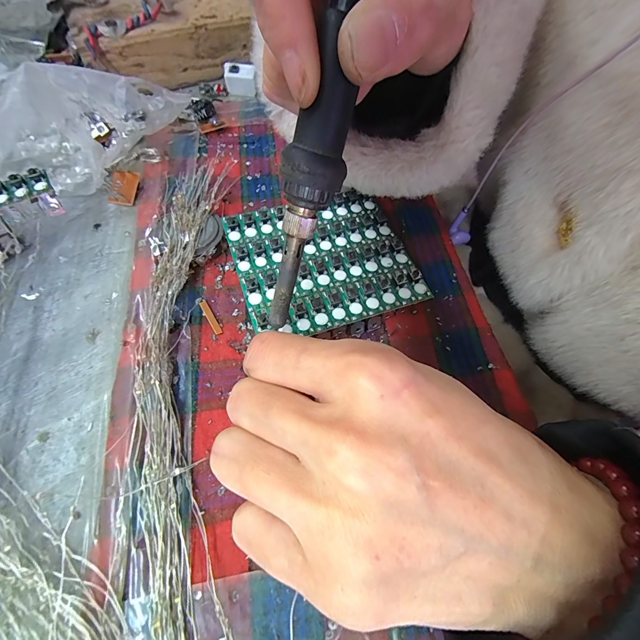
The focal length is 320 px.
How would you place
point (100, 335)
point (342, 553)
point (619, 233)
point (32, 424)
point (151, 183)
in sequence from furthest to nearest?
point (151, 183) → point (100, 335) → point (32, 424) → point (619, 233) → point (342, 553)

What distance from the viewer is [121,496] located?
133 mm

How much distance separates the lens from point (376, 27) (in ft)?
0.280

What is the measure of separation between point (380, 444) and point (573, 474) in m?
0.056

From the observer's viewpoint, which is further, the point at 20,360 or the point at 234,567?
the point at 20,360

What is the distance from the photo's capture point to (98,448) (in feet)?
0.476

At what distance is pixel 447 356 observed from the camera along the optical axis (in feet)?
0.557

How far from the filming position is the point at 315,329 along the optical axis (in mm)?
159

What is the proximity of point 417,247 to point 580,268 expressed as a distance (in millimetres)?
85

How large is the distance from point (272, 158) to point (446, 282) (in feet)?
0.511

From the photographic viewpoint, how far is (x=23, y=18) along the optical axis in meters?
0.290

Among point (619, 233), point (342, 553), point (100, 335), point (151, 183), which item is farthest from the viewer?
point (151, 183)

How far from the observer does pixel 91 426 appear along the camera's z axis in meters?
0.149

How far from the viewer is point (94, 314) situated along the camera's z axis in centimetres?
17.6

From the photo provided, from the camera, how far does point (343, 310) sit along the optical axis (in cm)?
16.4

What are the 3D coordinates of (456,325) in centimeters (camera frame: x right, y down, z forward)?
(7.7, 0.3, 17.9)

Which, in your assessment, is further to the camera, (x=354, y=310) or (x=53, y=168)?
(x=53, y=168)

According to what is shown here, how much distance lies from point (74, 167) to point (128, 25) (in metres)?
0.122

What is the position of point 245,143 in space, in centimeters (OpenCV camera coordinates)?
(-5.7, -13.4, 24.4)

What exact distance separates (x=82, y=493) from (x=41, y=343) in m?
0.082

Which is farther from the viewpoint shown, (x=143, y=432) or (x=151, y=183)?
(x=151, y=183)

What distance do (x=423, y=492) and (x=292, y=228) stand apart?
94mm

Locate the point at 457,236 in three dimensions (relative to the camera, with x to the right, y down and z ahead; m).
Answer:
(0.106, -0.064, 0.247)
